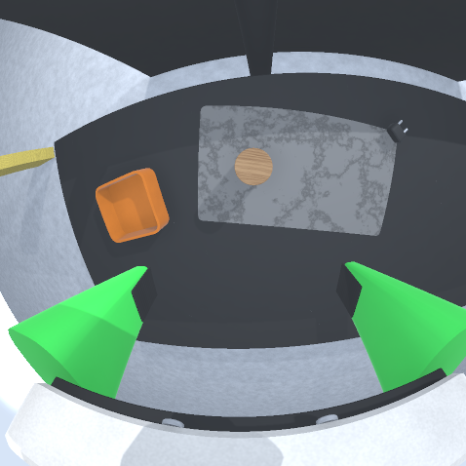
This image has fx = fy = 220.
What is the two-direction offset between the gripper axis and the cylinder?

0.5 in right, 1.7 in up

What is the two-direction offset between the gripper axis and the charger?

10.6 in right, 4.9 in up

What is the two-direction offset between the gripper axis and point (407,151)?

12.5 in right, 3.7 in up

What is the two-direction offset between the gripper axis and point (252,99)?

0.6 in right, 6.2 in up

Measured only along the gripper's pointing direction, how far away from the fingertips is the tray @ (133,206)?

~12.2 in

